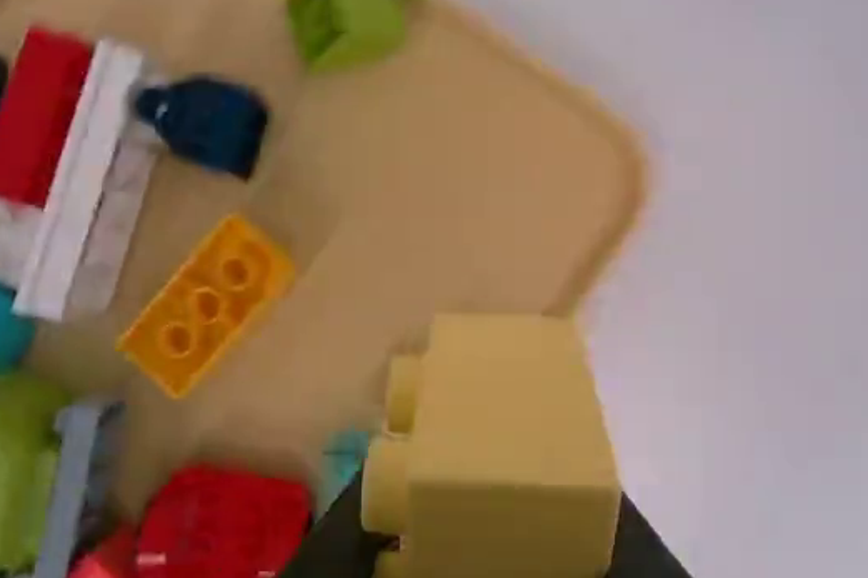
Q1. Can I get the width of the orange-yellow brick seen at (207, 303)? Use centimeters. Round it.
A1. I'd put it at 3 centimeters.

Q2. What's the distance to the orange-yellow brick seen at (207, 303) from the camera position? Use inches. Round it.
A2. That's 9 inches.

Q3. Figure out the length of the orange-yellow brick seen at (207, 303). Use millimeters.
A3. Around 67 millimeters long.

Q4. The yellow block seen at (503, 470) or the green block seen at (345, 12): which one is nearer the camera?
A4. It's the yellow block.

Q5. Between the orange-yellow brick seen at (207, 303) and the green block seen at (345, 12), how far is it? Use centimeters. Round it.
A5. That's roughly 12 centimeters.

